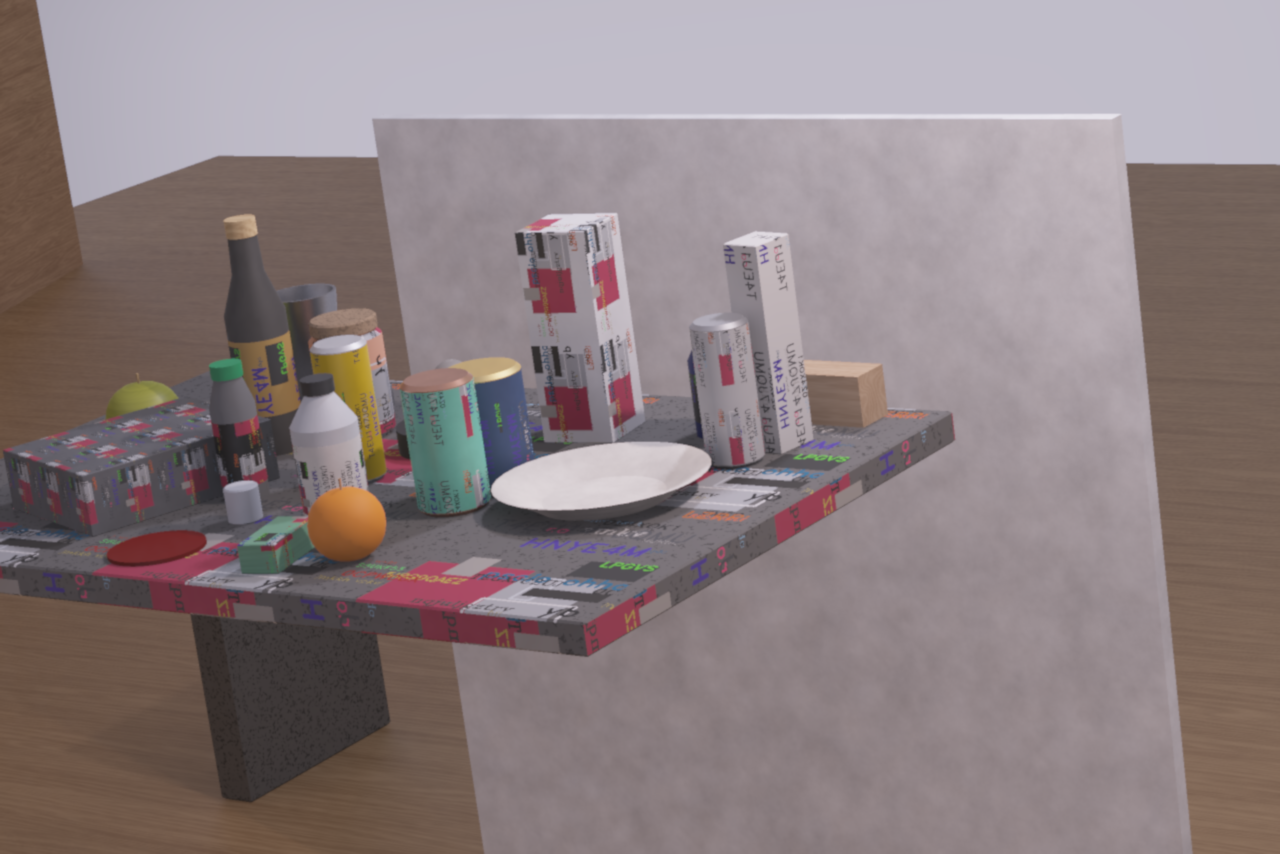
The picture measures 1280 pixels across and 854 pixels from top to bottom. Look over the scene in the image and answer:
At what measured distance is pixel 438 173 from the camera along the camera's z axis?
4024mm

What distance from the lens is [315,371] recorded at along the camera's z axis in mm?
3304

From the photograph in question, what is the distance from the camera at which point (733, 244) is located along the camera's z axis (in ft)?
10.53

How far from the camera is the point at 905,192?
3673 millimetres

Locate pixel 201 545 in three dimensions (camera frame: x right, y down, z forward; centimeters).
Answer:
(-39.1, 10.6, 319.1)

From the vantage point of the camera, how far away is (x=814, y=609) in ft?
12.79

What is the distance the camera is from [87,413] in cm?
712.5

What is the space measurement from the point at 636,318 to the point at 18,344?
161.79 inches

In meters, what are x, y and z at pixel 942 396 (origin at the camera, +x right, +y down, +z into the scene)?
(0.315, -0.032, 3.721)

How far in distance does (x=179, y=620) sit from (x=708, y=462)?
270.4 centimetres

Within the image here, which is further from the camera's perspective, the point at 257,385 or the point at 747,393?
the point at 257,385

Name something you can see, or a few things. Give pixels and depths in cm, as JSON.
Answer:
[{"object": "can", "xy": [445, 442], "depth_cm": 316.5}]

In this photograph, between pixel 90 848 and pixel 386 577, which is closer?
pixel 386 577

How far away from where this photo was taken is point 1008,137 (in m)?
3.58

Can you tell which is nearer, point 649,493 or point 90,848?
point 649,493

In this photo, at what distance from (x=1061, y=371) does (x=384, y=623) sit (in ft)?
3.08

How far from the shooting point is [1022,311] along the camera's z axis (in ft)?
11.92

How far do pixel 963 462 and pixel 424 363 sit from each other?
0.71 m
